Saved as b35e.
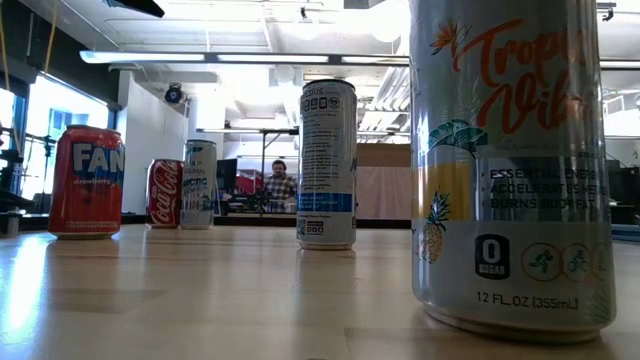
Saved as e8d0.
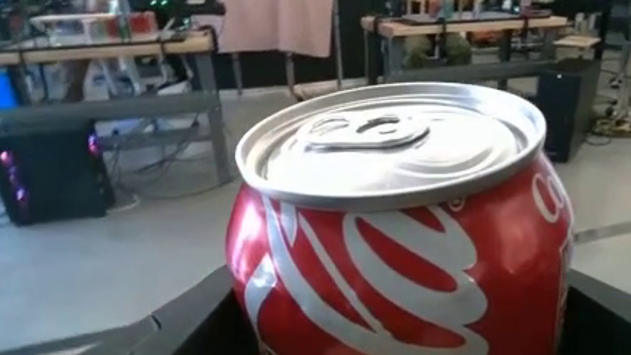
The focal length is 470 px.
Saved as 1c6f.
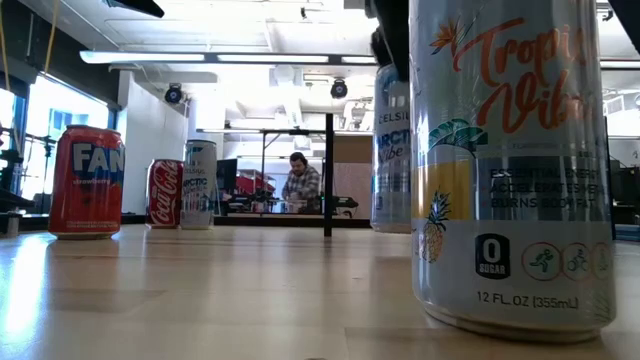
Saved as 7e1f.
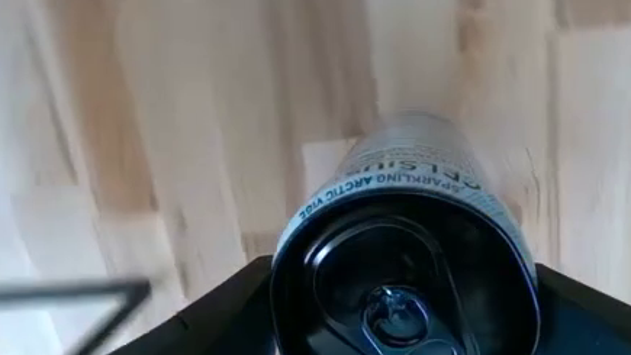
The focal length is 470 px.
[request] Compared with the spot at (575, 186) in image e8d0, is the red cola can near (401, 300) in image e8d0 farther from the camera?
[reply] No.
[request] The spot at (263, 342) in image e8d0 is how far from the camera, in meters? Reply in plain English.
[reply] Roughly 0.08m from the viewpoint.
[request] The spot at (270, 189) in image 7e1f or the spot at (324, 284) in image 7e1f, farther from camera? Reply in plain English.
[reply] The spot at (270, 189) in image 7e1f is more distant.
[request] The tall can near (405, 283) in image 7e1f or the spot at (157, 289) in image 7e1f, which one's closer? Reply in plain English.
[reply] The tall can near (405, 283) in image 7e1f is nearer.
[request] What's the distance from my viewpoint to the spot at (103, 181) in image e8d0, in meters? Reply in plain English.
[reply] 2.64m, roughly.
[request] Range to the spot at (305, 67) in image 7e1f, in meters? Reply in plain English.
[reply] It's 0.25m away.
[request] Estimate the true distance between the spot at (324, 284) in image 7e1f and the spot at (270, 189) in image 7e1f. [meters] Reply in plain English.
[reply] ~0.18m
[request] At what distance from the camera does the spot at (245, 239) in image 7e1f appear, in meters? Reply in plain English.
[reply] Roughly 0.28m.
